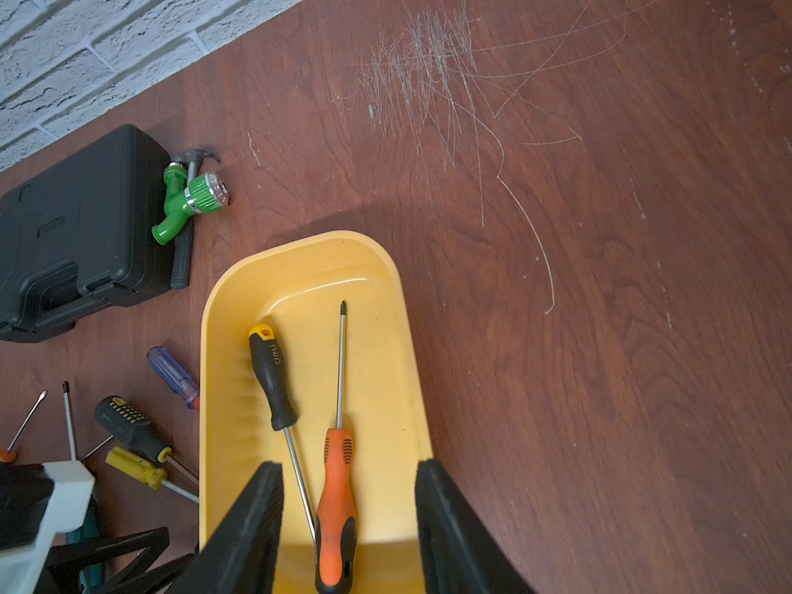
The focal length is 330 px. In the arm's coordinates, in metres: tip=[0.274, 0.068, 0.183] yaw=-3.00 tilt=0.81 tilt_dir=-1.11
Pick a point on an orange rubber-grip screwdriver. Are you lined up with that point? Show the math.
Orange rubber-grip screwdriver: pixel (335, 522)
Spot straight below the gripper: (425, 430)
Error right in the picture ≈ -0.065 m
Error up in the picture ≈ -0.059 m
Picture right, in the arm's axes = (cos(yaw), sin(yaw)) = (cos(-3.00), sin(-3.00)) = (-0.990, -0.141)
Picture up, in the arm's axes = (-sin(yaw), cos(yaw)) = (0.141, -0.990)
Move = error right × picture right + error up × picture up = -0.065 × (-0.990, -0.141) + (-0.059) × (0.141, -0.990) = (0.056, 0.068) m
Target = tip + move = (0.274, 0.068) + (0.056, 0.068) = (0.330, 0.136) m
Distance to move = √(0.056² + 0.068²) = 0.088 m
Lined up (within 0.02 m)? 0.088 ≥ 0.02, so no
